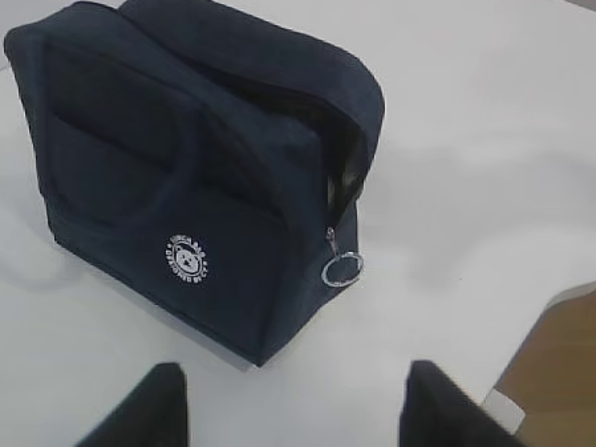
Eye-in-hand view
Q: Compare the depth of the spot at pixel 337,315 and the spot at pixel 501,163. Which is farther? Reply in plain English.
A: Of the two, the spot at pixel 337,315 and the spot at pixel 501,163, the farther is the spot at pixel 501,163.
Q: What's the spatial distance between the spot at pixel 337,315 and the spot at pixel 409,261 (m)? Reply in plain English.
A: A straight line from the spot at pixel 337,315 to the spot at pixel 409,261 would be 0.080 m long.
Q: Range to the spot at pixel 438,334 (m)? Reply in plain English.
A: The scene depth at the spot at pixel 438,334 is 0.472 m.
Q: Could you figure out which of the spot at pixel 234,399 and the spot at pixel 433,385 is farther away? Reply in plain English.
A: Comparing how far the spot at pixel 234,399 and the spot at pixel 433,385 are from the camera, the farther is the spot at pixel 234,399.
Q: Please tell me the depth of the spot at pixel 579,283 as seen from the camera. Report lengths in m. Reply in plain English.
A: Looking through the camera, the spot at pixel 579,283 is about 0.513 m away.
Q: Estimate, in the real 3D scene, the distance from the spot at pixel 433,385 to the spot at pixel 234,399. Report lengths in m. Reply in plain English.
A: Going straight from the spot at pixel 433,385 to the spot at pixel 234,399 covers 0.340 m.
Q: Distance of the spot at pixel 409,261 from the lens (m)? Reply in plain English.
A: The camera is separated from the spot at pixel 409,261 by 0.520 m.
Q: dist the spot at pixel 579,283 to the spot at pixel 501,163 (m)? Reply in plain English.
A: The direct distance between the spot at pixel 579,283 and the spot at pixel 501,163 works out to 0.143 m.
